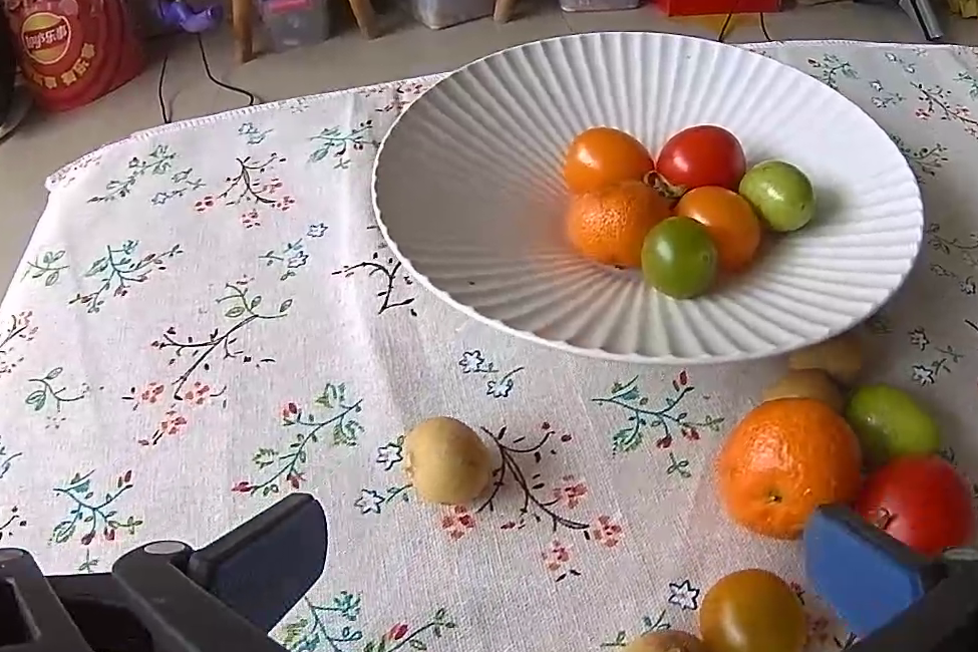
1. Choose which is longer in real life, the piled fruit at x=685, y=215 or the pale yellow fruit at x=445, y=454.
the piled fruit
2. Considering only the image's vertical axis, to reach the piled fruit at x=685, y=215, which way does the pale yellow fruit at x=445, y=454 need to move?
up
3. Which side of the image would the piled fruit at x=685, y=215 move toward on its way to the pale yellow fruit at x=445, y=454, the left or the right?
left
